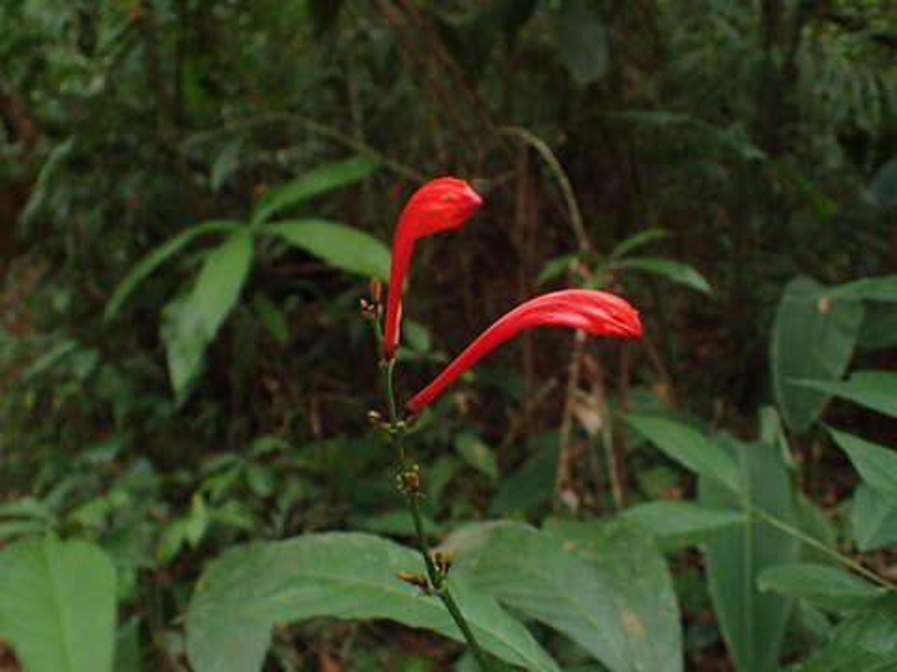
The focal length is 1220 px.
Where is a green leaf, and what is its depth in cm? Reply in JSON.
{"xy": [204, 308], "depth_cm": 44.7}
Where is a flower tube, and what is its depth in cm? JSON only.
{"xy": [535, 314], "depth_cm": 26.3}
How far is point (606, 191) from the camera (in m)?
0.61
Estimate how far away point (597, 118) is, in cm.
57.6
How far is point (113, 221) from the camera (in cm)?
60.8
